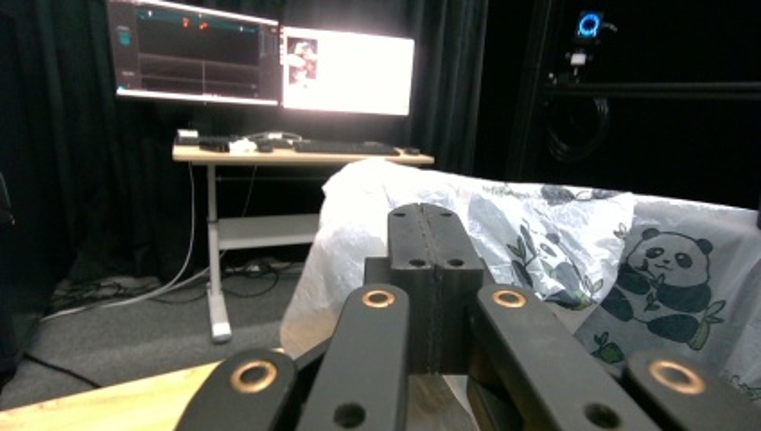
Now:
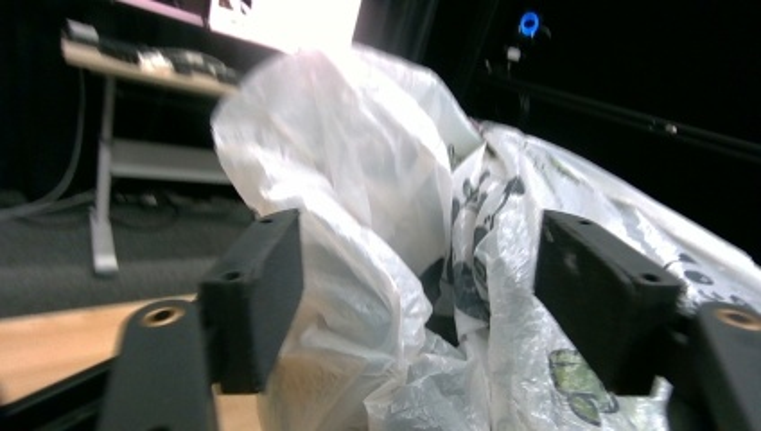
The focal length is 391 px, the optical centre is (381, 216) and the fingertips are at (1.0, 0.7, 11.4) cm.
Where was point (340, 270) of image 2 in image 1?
[336, 288]
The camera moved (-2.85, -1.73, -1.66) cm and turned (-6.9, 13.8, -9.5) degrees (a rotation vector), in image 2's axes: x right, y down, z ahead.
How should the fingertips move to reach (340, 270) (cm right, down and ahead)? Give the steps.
Match in image 1: (336, 288)
Lens distortion: small
Without the rotation = (336, 288) rotated by (6.9, -13.8, 9.5) degrees = (229, 226)
Disparity in x = 229 - 340 = -111 px
Pixels from centre = 229 - 381 = -152 px
Depth = (focal length * move right - pixels from centre * move ahead) / disparity = (391 * (-2.85) - (-152) * (-1.66)) / (-111) = (-1114.35 - 252.32) / (-111) = -1366.67 / (-111) = 12.3 cm
Right of the camera = (x - centre x) * depth / focal length = (340 - 381) * 12.3 / 391 = -1.3 cm
Down from the camera = (y - centre y) * depth / focal length = (270 - 216) * 12.3 / 391 = 1.7 cm
From the fingertips = (right, down, depth) - fingertips = (-1.3, 1.7, 12.3) - (1.0, 0.7, 11.4) = (-2.3, 1.0, 0.9) cm
Would closing now pinch that exact spot? maybe
